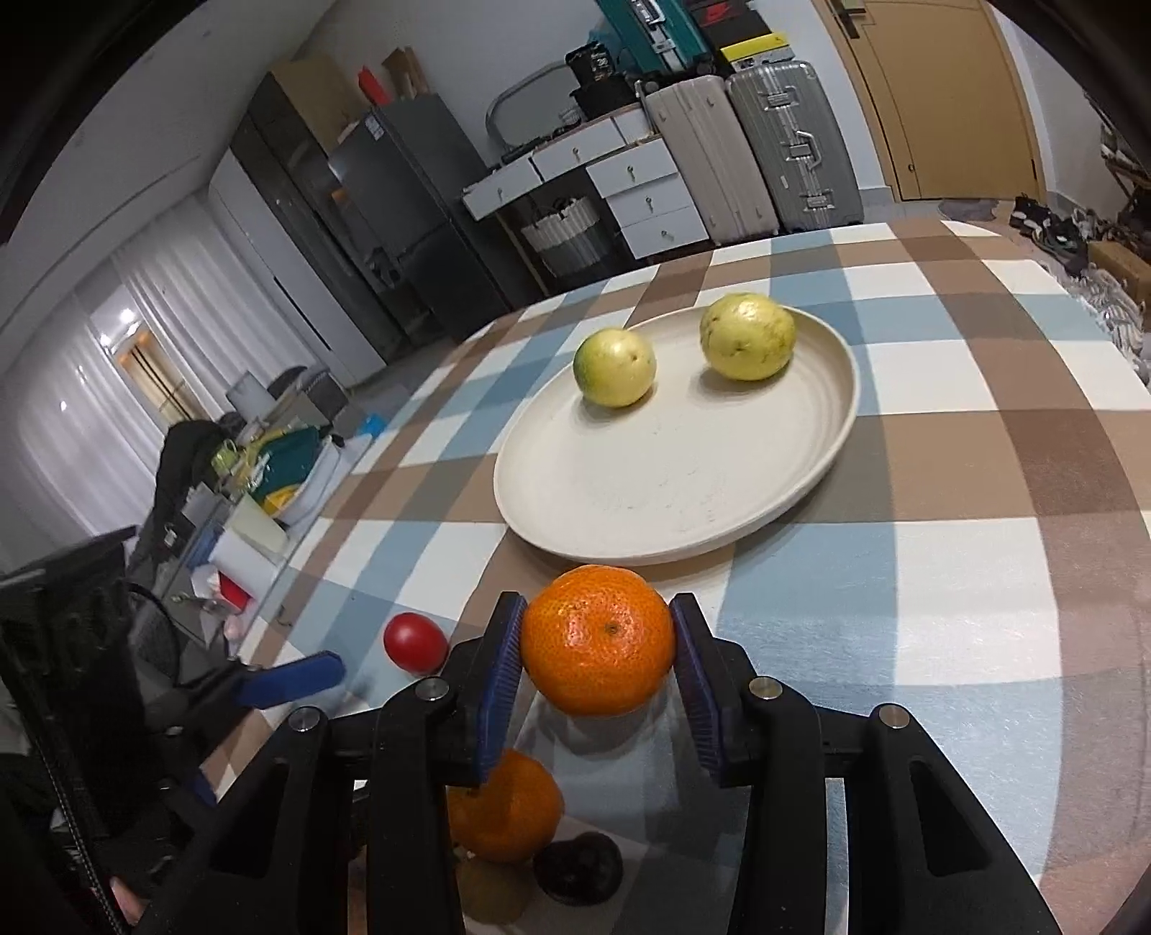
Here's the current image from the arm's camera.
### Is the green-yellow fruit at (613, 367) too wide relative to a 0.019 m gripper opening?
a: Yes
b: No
a

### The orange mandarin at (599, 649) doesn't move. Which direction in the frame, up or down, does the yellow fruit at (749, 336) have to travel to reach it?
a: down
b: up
a

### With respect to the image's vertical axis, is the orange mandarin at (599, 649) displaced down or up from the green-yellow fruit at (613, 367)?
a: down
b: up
a

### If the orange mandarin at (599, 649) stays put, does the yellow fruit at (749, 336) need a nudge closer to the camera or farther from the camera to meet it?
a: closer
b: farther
a

